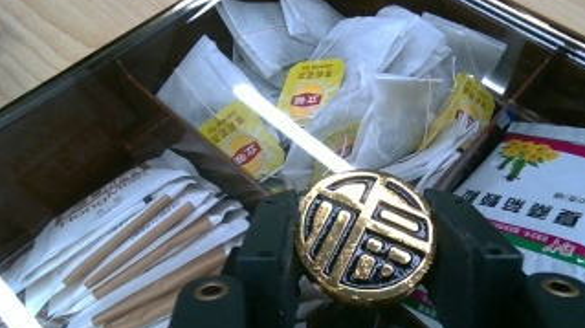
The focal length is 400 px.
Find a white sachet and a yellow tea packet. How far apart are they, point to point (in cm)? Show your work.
White sachet: at (310, 17), depth ≈ 18.7 cm
Yellow tea packet: at (314, 79), depth ≈ 16.3 cm
Gap in the image plane ≈ 3.6 cm
Depth gap = 18.7 - 16.3 = 2.4 cm
Distance = √(gap in the image plane² + depth gap²) = √(3.6² + 2.4²) = 4.3 cm
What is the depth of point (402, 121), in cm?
15.6
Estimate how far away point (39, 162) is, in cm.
15.4
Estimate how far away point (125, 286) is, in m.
0.127
